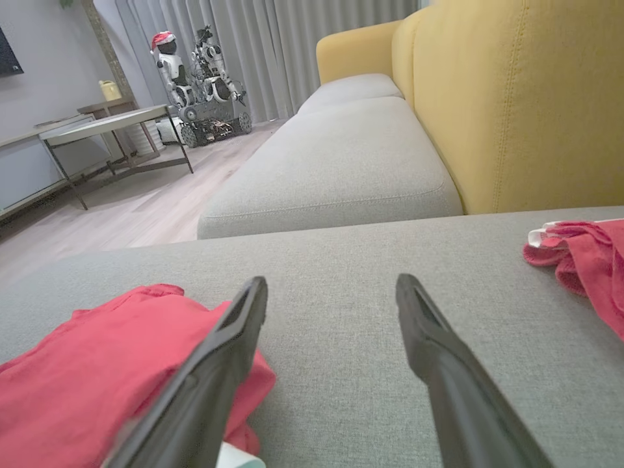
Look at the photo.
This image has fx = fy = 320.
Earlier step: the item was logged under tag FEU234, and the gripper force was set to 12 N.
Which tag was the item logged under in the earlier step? FEU234
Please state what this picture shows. The picture shows a gripper above a grey sofa seat with red fabric items lying on it, in a room with a table and robots in the background.
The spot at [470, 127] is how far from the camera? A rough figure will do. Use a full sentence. The image puts the spot at [470, 127] at a depth of 23 in.
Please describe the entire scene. Two dark gripper fingers extend over a grey sofa seat, with red fabric on the left and on the right. The sofa has a yellow backrest that stretches toward the back of the room. In the background are a table, grey curtains, a pale wood-look floor and robots, one of which wears a red and white hat.
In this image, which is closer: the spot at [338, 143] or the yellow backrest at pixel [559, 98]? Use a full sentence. In the depth comparison of the spot at [338, 143] and the yellow backrest at pixel [559, 98], the closer one is the yellow backrest at pixel [559, 98].
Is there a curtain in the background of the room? Yes, there is.
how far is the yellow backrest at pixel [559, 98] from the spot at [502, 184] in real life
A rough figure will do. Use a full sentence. distance from the spot at [502, 184] to the yellow backrest at pixel [559, 98] is roughly 6 in
